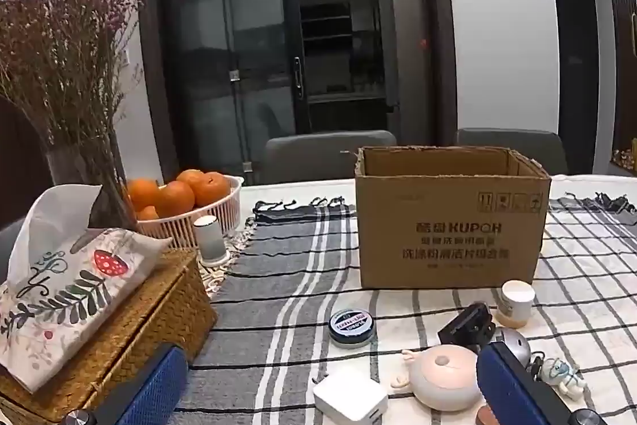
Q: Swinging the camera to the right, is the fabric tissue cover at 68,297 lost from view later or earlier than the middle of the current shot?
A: Earlier.
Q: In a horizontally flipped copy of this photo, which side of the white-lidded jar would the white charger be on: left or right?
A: Right.
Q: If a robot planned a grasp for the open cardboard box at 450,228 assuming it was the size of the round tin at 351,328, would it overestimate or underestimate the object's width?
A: Underestimate.
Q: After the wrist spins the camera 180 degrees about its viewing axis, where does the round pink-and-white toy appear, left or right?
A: Left.
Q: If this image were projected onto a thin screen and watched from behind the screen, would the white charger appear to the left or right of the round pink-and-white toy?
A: Right.
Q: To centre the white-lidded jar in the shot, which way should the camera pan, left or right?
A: Right.
